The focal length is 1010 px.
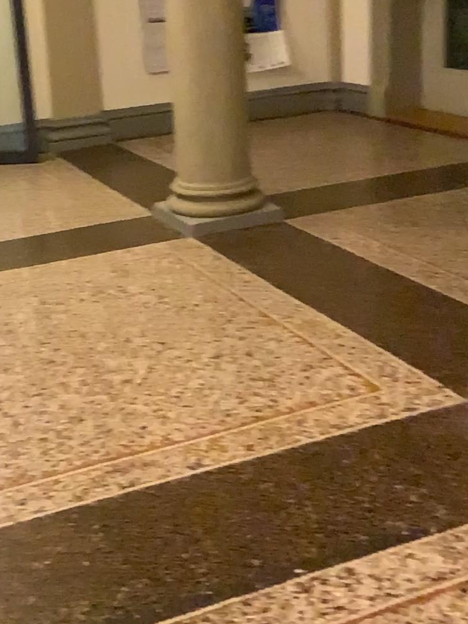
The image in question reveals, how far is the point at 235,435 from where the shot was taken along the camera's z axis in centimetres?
313

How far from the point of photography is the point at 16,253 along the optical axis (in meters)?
4.87

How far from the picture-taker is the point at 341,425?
3.15 meters

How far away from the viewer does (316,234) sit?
5.02 m

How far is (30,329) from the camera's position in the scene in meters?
3.98

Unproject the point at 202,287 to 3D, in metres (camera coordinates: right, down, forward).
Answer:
(-0.13, -0.11, 4.36)

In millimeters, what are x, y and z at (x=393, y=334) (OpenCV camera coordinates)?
(578, 79, 3799)

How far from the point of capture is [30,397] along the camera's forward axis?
3425 millimetres

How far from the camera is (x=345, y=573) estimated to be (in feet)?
8.12

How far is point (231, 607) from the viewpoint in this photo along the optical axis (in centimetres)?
238

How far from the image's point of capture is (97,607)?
2381 millimetres
